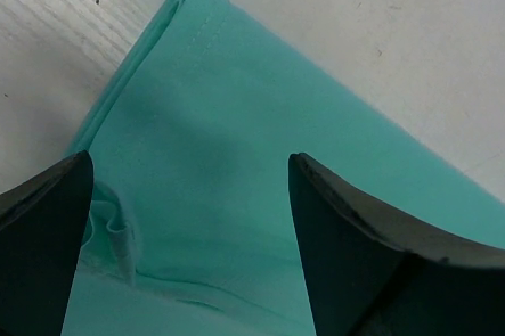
### If the gripper moves 7 cm in the direction it points, is it still short of the cloth near column 192, row 132, or not?
nope

